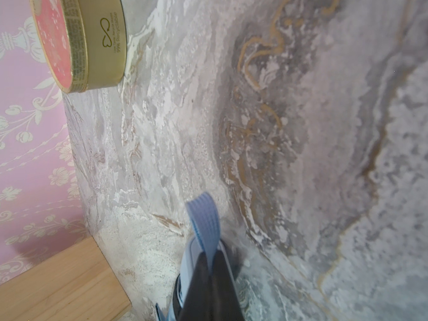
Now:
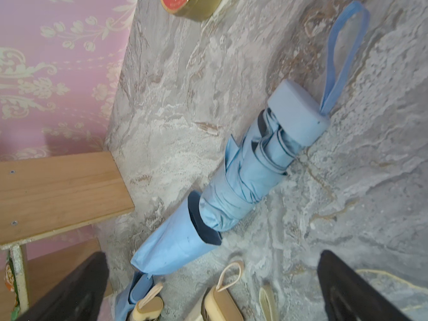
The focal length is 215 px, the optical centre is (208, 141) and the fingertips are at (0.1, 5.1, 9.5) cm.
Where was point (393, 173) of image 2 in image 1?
out of view
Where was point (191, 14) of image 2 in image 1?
[94, 85]
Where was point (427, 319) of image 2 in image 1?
out of view
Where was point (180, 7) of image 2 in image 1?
[70, 84]
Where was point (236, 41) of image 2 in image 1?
[160, 107]
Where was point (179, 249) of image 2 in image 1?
out of view
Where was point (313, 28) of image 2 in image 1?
[259, 74]
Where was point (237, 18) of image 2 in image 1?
[151, 75]
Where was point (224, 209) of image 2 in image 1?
out of view
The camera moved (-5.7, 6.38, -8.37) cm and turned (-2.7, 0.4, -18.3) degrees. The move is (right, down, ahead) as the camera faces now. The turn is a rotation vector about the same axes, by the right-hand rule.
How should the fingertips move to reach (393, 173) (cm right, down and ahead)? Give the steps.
Match in image 1: out of view, so can't triangulate
Estimated depth ≈ 14.5 cm
Right of the camera ≈ 12.5 cm
Down from the camera ≈ 2.0 cm
From the fingertips = (right, down, depth) - fingertips = (12.5, 2.0, 14.5) - (0.1, 5.1, 9.5) = (12.4, -3.1, 5.0) cm
Between the fingers? no
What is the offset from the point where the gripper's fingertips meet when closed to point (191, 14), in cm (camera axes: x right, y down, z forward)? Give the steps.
Match in image 1: (94, 85)
Lens distortion: small
With the camera's turn undone = (94, 85) rotated by (2.7, -0.4, 18.3) degrees = (116, 40)
Shift in x = 116 - 191 = -75 px
Pixels from centre = 116 - 208 = -92 px
Depth = (focal length · move right - pixels from centre · move ahead) / shift = (215 · (-5.7) - (-92) · (-8.37)) / (-75) = (-1225.5 - 770.04) / (-75) = -1995.54 / (-75) = 26.6 cm
Right of the camera ≈ -2.0 cm
Down from the camera ≈ -14.6 cm
From the fingertips = (right, down, depth) - fingertips = (-2.0, -14.6, 26.6) - (0.1, 5.1, 9.5) = (-2.1, -19.7, 17.1) cm
Between the fingers? no
